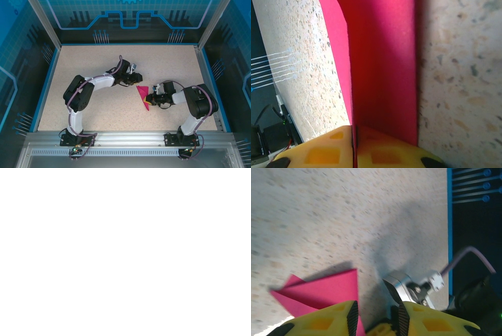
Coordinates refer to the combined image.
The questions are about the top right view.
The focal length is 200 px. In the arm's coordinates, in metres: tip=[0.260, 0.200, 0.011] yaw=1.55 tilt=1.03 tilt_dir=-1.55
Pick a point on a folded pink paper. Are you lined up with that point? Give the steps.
Folded pink paper: at (382, 39)
Going straight down, the gripper lands at: (373, 127)
Error right in the picture ≈ 0.007 m
Error up in the picture ≈ 0.049 m
Picture right, in the arm's axes = (cos(yaw), sin(yaw)) = (cos(1.55), sin(1.55)) = (0.021, 1.000)
Picture up, in the arm's axes = (-sin(yaw), cos(yaw)) = (-1.000, 0.021)
Move = error right × picture right + error up × picture up = 0.007 × (0.021, 1.000) + 0.049 × (-1.000, 0.021) = (-0.049, 0.008) m
Goal = tip + move = (0.260, 0.200) + (-0.049, 0.008) = (0.211, 0.208) m
Length of the move = √((-0.049)² + 0.008²) = 0.050 m
Lined up (within 0.02 m)? 0.050 ≥ 0.02, so no
